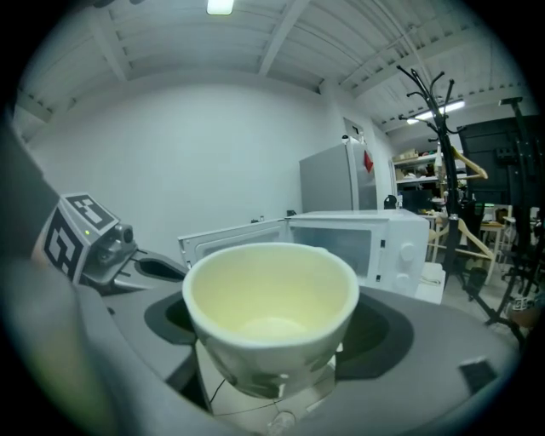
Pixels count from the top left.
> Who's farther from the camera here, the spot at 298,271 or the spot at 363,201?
The spot at 363,201, by depth.
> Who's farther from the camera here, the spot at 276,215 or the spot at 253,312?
The spot at 276,215, by depth.
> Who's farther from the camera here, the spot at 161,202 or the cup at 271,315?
The spot at 161,202, by depth.
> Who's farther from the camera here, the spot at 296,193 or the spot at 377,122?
The spot at 377,122, by depth.
